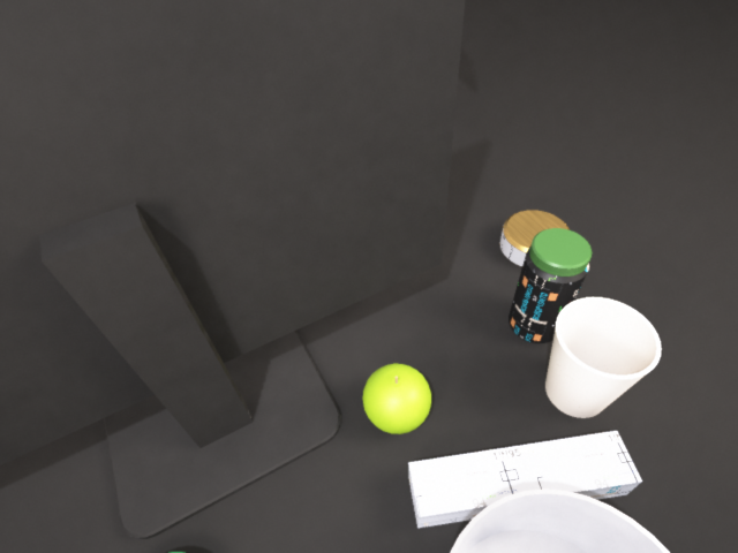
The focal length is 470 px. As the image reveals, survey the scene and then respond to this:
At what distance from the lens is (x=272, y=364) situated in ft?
1.71

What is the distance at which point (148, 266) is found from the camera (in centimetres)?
29.5

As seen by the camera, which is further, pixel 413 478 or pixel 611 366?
pixel 611 366

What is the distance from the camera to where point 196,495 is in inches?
16.97

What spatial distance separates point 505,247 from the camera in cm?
60.8

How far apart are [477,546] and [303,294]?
264 mm

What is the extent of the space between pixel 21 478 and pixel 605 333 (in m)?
0.60

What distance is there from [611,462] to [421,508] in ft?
0.56

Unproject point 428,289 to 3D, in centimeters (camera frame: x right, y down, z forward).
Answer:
(7.5, 1.7, 59.2)

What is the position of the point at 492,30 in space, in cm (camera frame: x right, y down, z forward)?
(29.5, -58.6, 111.0)

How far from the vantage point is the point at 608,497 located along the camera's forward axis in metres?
0.42

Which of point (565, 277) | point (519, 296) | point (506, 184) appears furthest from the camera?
point (506, 184)

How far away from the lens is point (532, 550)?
1.287 feet

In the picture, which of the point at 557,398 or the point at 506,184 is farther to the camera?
the point at 506,184

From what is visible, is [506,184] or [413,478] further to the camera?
[506,184]

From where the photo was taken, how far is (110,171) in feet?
0.89

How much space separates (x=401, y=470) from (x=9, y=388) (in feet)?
1.08

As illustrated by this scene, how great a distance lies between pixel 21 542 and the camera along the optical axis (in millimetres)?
423

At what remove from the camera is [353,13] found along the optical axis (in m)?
0.28

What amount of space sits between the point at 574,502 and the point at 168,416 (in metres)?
0.39

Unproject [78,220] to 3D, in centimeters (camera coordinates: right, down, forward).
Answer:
(-17.5, -3.4, 28.1)

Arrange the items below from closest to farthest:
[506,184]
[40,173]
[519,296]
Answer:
[40,173] → [519,296] → [506,184]

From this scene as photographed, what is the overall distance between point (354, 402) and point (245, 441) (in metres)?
0.12
